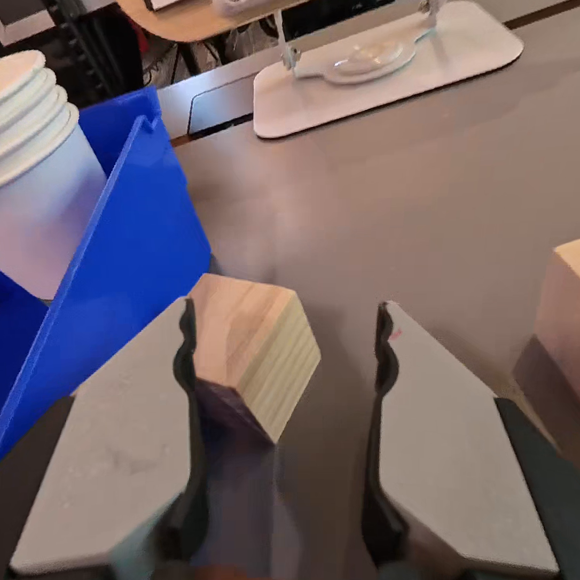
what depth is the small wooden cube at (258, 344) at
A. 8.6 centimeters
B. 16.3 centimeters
B.
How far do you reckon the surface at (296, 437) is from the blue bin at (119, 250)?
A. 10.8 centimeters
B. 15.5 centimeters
A.
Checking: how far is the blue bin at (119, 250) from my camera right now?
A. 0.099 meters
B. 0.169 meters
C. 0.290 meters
B.
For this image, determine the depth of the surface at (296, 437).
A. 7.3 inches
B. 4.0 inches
A.
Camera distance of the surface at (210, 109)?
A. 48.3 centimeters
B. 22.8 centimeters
A.
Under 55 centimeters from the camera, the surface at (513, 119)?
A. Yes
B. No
A.
